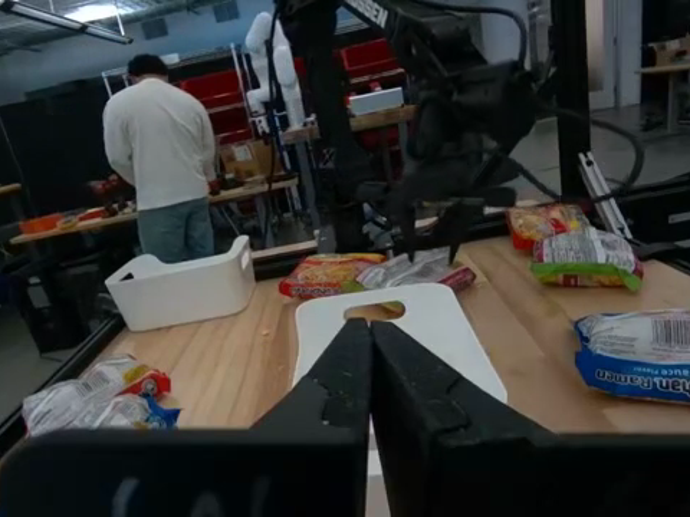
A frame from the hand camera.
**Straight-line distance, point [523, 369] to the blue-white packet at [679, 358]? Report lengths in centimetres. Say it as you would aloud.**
Twelve centimetres

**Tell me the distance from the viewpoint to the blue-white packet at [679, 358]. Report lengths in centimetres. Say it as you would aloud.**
Thirty-four centimetres

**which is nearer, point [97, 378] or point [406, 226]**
Point [97, 378]

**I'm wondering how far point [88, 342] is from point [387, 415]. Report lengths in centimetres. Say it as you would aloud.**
Sixty-five centimetres

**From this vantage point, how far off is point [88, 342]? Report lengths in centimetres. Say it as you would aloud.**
Sixty-two centimetres

